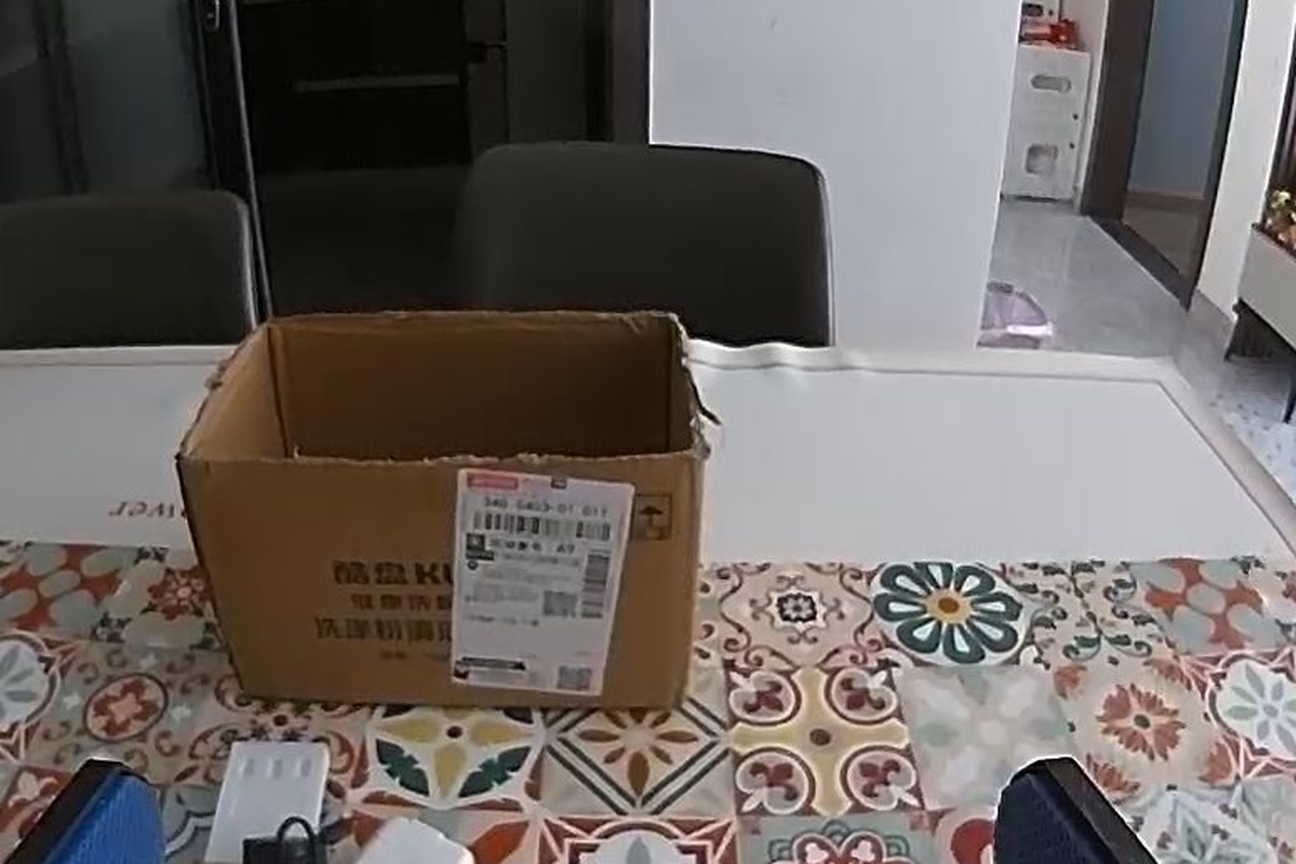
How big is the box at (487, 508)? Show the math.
Real span ~ 23.6 cm
Opposite edges: (185, 503), (701, 512)
Span in the image = sqrt((701 - 185)**2 + (512 - 503)**2) = 516 px
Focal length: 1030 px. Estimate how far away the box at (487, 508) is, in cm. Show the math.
Depth = focal length * real span / span in the image = 1030 * 23.6 / 516 = 47.1 cm
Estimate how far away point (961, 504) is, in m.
0.677
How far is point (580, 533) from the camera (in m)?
0.462
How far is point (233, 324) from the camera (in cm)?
93.8
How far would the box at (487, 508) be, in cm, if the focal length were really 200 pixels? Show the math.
Depth = focal length * real span / span in the image = 200 * 23.6 / 516 = 9.1 cm
